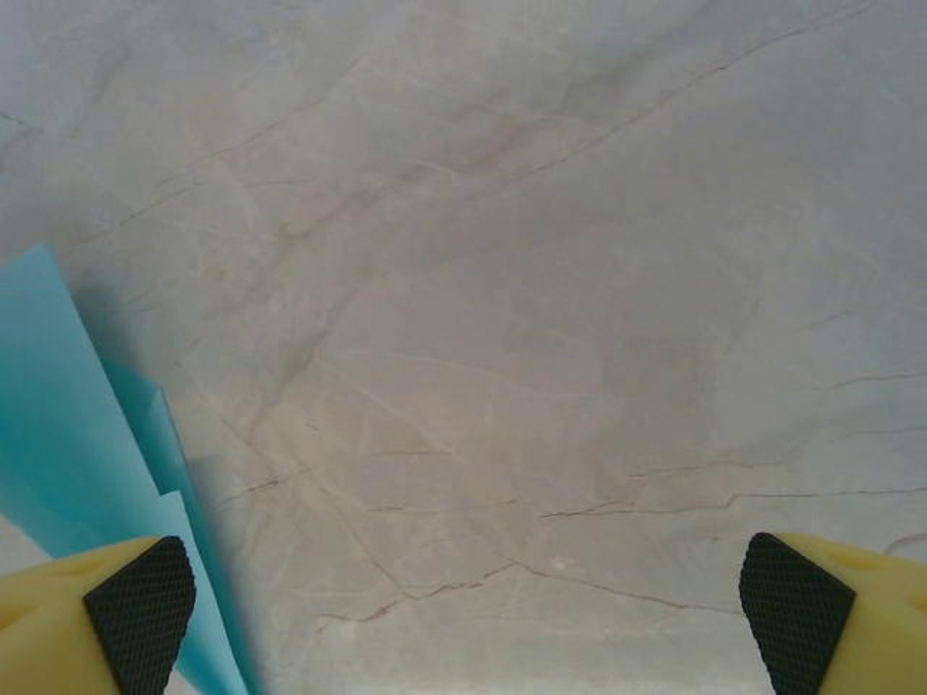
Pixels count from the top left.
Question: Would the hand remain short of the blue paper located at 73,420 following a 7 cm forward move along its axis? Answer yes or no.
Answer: yes

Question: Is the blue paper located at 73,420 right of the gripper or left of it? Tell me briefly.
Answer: Should be left.

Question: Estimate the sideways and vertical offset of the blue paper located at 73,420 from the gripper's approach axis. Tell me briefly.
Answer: Move 13.8 cm left and 3.8 cm down.

